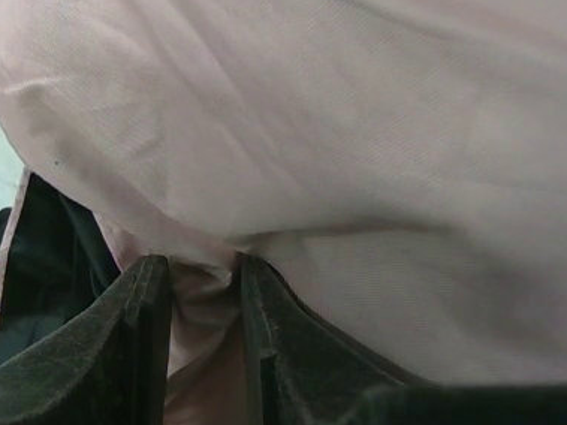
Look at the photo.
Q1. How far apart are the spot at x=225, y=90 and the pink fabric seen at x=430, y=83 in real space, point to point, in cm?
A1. roughly 4.3 centimetres

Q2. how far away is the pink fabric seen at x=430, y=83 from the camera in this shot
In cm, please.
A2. I'd estimate 13.0 centimetres.

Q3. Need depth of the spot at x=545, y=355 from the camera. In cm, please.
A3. Estimated at 13.0 centimetres.

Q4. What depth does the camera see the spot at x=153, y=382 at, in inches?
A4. It's 4.7 inches away.

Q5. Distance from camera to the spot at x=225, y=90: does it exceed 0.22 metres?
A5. no

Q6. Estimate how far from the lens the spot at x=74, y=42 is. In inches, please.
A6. I'd say 5.7 inches.

